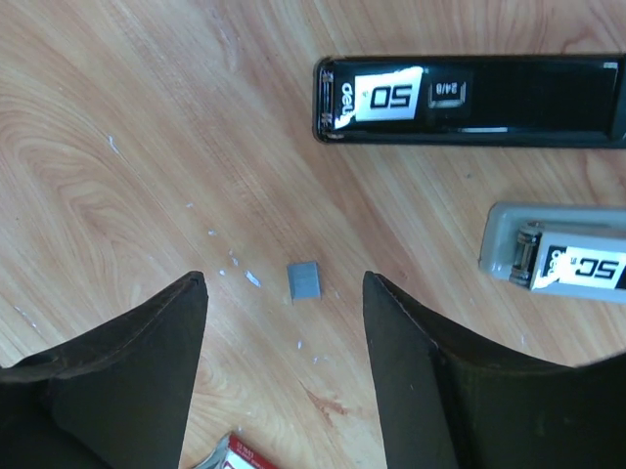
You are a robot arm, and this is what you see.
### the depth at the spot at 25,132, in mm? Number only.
156

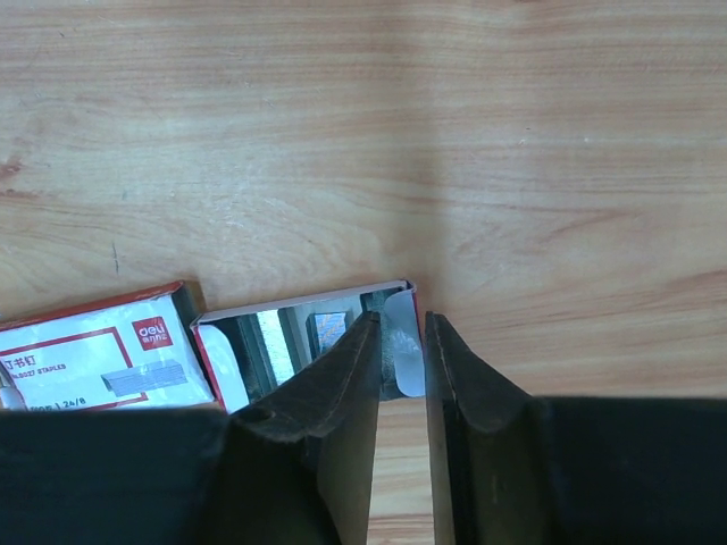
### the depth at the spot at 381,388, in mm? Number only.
159

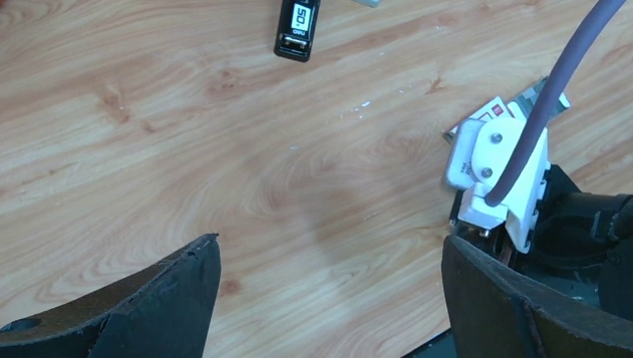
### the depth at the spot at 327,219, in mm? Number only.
367

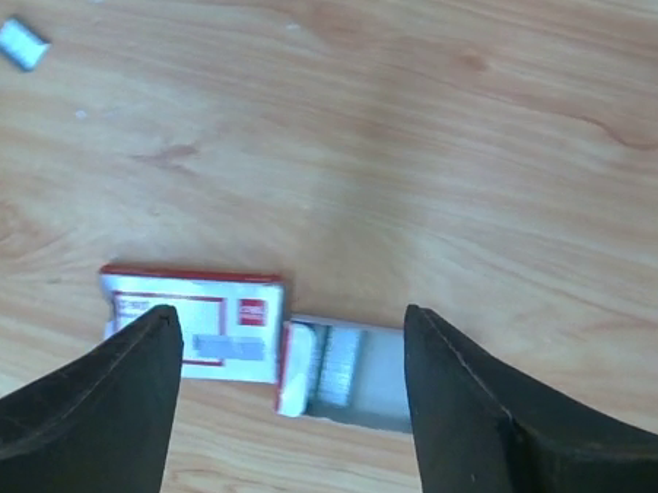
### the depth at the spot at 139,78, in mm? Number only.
218

